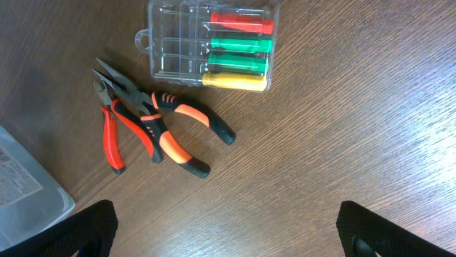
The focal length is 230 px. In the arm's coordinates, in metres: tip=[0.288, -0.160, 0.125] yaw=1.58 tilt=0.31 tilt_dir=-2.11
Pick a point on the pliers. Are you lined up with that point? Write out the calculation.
Pliers: pixel (154, 102)
Going straight down, the gripper lands at: (263, 128)
Offset right in the image ≈ -0.107 m
Offset up in the image ≈ 0.022 m
Image right, in the arm's axes = (cos(yaw), sin(yaw)) = (cos(1.58), sin(1.58)) = (-0.009, 1.000)
Image up, in the arm's axes = (-sin(yaw), cos(yaw)) = (-1.000, -0.009)
Move = offset right · image right + offset up · image up = -0.107 · (-0.009, 1.000) + 0.022 · (-1.000, -0.009) = (-0.021, -0.107) m
Target = tip + move = (0.288, -0.160) + (-0.021, -0.107) = (0.267, -0.267) m
Length of the move = √((-0.021)² + (-0.107)²) = 0.109 m
Lined up (within 0.02 m)? 0.109 ≥ 0.02, so no
